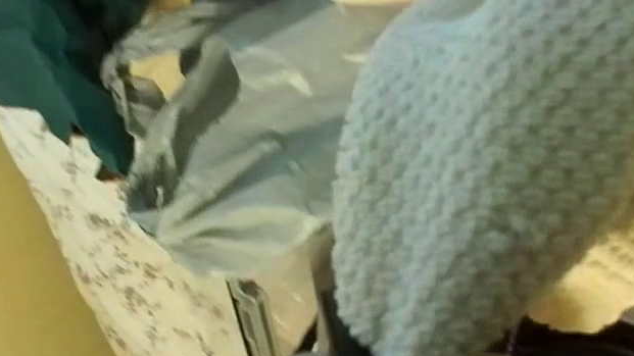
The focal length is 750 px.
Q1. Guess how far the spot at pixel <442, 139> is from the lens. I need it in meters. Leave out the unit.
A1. 0.131

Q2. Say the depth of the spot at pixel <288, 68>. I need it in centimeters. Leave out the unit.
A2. 43.3

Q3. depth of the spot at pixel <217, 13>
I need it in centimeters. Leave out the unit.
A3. 48.8

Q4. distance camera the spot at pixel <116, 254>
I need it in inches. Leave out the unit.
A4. 45.0

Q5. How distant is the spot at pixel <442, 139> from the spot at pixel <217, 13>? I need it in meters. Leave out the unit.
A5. 0.380

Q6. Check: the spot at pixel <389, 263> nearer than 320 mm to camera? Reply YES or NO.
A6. YES

